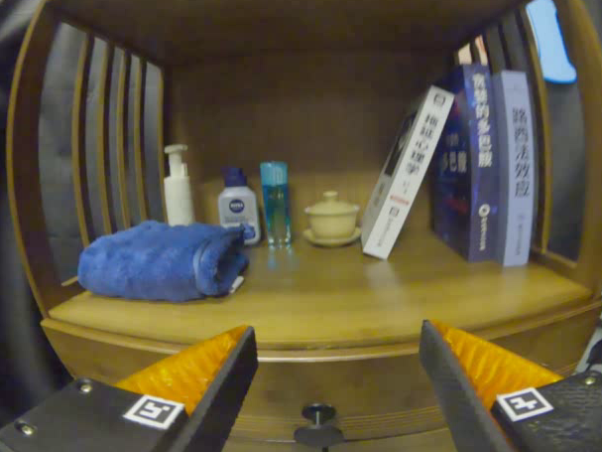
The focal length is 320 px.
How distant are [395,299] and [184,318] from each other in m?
0.190

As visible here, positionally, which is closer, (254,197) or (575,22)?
(575,22)

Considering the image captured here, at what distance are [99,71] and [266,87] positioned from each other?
288mm

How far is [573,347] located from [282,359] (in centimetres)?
26.8

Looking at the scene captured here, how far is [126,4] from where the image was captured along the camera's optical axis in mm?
239

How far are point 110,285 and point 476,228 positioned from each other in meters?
0.402

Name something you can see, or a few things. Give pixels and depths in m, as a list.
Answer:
- saucer (333, 241): 0.457 m
- white book (405, 172): 0.369 m
- small dark knob (318, 415): 0.212 m
- wooden countertop (341, 301): 0.289 m
- rolled blue towel (161, 259): 0.286 m
- thin blue bottle (276, 202): 0.469 m

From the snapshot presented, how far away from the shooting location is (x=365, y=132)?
0.522 meters

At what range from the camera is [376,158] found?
1.740ft

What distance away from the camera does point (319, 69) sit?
0.500 m

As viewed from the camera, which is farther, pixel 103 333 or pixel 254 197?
pixel 254 197

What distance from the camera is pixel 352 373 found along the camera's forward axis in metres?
0.212

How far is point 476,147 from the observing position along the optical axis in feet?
1.027

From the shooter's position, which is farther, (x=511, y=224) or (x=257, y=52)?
(x=257, y=52)

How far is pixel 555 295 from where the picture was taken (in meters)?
0.226

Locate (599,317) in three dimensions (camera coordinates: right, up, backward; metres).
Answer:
(0.275, -0.109, -0.196)

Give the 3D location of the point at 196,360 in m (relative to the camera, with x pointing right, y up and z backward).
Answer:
(-0.042, -0.060, -0.113)

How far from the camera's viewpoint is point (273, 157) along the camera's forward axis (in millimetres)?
537
